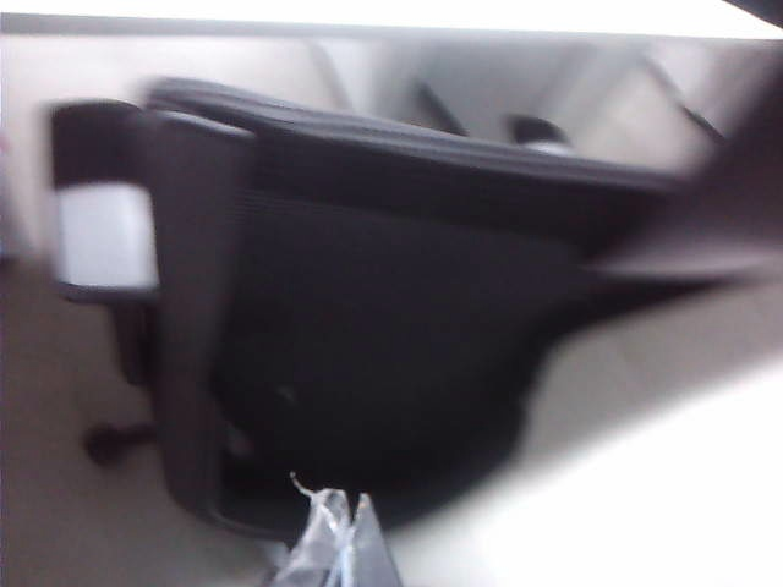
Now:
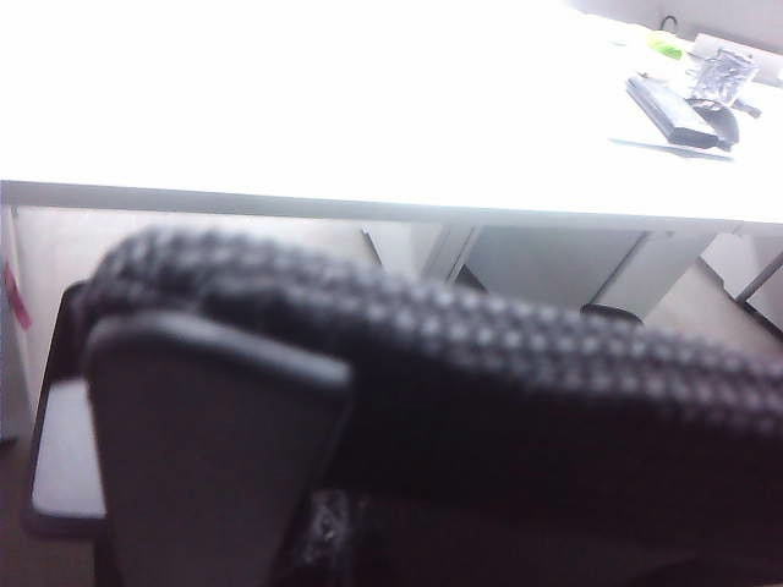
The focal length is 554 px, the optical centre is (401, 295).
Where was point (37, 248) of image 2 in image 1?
out of view
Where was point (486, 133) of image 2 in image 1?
out of view
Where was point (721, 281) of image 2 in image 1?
[676, 91]
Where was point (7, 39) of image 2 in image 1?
out of view
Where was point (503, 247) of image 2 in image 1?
[459, 57]
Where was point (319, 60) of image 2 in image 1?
out of view
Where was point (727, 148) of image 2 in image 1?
out of view
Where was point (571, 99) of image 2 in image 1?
out of view
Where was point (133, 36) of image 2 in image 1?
out of view
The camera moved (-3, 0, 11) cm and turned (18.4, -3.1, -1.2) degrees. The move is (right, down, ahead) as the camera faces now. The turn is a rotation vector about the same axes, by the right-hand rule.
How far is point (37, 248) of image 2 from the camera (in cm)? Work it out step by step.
Same point in image 1: out of view, so can't triangulate
Depth by eye ~ 128.1 cm
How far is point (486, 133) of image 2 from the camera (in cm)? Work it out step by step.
Same point in image 1: out of view, so can't triangulate
Depth by eye ~ 67.4 cm
